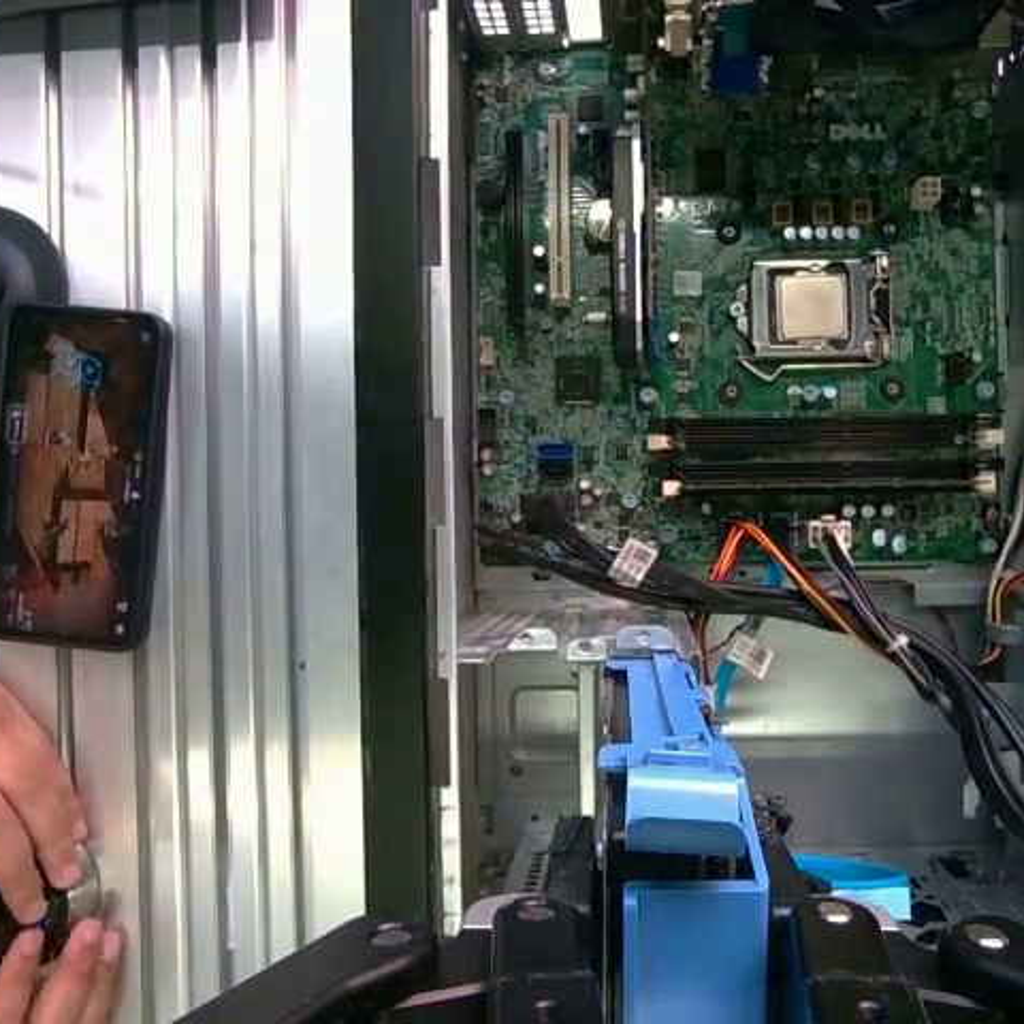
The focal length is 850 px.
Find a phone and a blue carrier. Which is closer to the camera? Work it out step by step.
Phone: at (73, 472), depth ≈ 40.7 cm
Blue carrier: at (681, 820), depth ≈ 12.1 cm
Depths: 12.1 < 40.7
Closer: blue carrier
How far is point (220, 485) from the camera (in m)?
0.42
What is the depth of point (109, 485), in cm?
40.7
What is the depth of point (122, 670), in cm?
42.0
